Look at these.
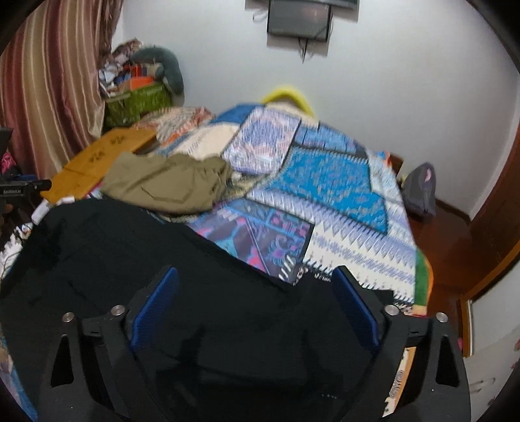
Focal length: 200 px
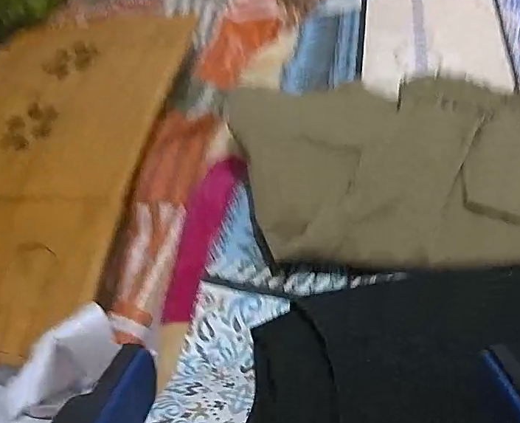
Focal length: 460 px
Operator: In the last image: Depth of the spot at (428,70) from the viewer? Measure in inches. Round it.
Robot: Estimated at 17 inches.
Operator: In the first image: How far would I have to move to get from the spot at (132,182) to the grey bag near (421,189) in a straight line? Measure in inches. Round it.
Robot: About 63 inches apart.
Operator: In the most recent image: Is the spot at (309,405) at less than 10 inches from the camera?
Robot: yep
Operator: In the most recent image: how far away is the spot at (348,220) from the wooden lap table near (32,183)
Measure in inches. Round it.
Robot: I'd say 13 inches.
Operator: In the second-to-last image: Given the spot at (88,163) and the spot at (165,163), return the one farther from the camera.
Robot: I'd go with the spot at (88,163).
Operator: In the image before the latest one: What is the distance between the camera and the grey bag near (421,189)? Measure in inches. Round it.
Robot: Close to 41 inches.
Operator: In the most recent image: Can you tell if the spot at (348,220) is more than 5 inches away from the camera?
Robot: yep
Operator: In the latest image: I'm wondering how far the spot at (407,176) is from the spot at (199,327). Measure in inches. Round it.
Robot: 7 inches
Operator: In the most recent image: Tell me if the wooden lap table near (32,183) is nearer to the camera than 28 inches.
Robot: yep
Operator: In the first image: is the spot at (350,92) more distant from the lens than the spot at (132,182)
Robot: yep
